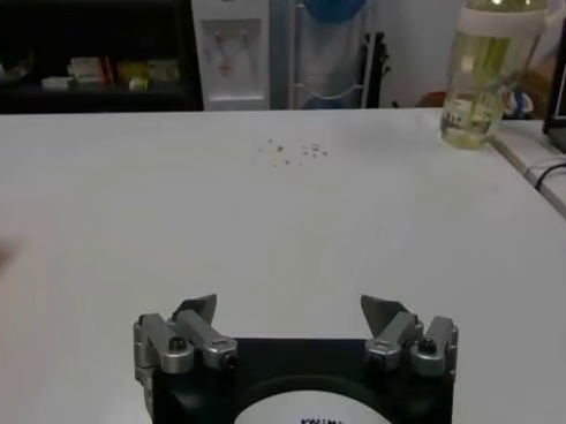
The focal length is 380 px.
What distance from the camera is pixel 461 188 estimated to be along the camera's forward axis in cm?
50.2

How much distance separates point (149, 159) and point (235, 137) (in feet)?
0.47

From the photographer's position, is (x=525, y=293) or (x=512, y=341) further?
(x=525, y=293)

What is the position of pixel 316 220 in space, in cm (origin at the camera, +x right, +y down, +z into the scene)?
(3.9, 1.0, 44.7)

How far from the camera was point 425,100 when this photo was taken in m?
2.03

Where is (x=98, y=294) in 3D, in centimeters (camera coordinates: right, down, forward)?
(-17.7, 7.9, 35.5)

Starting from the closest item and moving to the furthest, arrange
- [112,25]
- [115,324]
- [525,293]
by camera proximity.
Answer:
1. [115,324]
2. [525,293]
3. [112,25]

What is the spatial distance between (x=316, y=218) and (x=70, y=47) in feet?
6.41

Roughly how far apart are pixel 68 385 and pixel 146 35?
189.6 cm

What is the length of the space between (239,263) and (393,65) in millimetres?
1853

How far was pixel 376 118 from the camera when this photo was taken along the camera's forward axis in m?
0.68

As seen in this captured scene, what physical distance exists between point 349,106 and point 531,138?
125.1 cm

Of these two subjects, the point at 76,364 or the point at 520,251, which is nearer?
the point at 76,364

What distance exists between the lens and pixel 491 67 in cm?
50.4

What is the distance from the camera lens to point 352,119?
67.7 centimetres

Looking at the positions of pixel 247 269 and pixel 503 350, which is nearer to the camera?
pixel 503 350

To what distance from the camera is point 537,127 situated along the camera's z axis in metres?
0.64

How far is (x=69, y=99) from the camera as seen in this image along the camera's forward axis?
6.307ft

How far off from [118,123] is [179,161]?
0.20 metres

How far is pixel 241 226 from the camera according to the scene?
439mm

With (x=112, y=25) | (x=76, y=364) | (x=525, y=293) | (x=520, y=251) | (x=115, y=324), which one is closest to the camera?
(x=76, y=364)

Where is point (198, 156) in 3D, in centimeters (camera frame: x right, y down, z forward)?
(-12.8, -8.5, 56.9)

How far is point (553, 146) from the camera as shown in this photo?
0.59m
